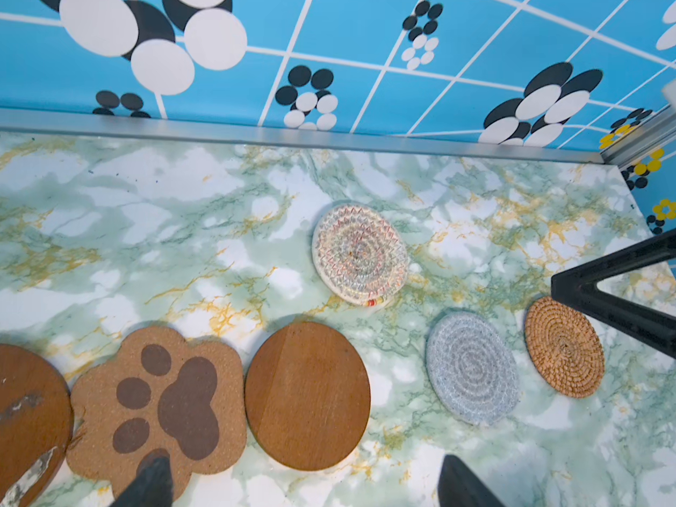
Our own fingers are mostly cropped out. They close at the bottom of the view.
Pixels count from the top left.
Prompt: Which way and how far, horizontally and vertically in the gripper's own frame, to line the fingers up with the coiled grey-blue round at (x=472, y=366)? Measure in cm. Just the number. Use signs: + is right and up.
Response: (17, -16)

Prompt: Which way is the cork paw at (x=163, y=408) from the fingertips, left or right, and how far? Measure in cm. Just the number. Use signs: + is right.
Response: -10

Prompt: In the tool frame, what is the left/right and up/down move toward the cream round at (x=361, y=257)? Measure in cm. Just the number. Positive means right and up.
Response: (6, -7)

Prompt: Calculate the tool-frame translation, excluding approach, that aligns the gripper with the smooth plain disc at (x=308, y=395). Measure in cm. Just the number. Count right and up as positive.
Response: (1, -14)

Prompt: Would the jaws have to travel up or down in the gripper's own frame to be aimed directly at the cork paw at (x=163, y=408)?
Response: down

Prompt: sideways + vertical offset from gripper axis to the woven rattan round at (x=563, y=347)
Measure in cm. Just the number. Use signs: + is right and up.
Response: (30, -17)

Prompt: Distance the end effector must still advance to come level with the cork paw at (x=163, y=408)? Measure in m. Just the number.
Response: 0.14

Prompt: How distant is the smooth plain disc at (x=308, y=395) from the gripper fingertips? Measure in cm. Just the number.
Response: 21

